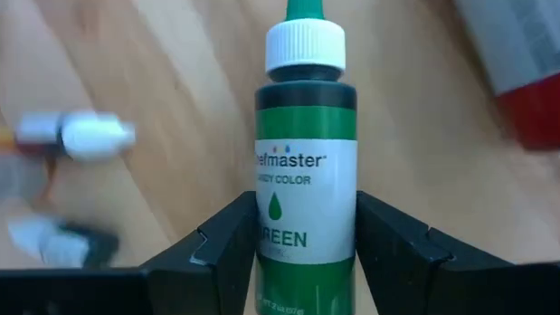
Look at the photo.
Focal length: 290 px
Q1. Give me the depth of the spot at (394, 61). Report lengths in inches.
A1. 3.8 in

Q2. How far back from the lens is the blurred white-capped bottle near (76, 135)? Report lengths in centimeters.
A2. 11.4 cm

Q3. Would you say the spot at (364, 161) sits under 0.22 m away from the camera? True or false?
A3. true

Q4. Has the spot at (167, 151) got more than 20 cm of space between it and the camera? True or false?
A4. false

